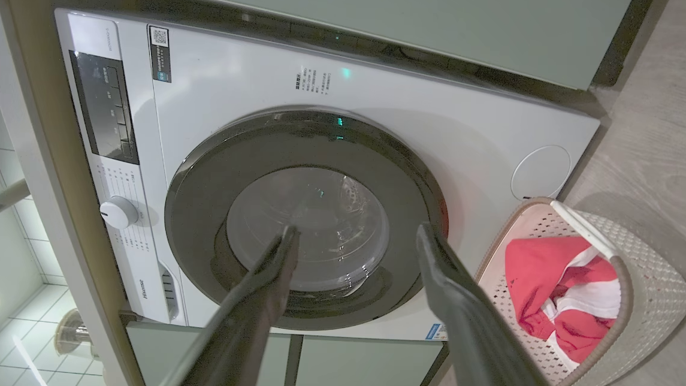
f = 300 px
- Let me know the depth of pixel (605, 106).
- approximately 47.2 centimetres
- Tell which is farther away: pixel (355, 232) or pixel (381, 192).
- pixel (355, 232)
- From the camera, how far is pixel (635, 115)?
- approximately 44.2 centimetres
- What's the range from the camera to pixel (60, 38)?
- approximately 36.9 centimetres
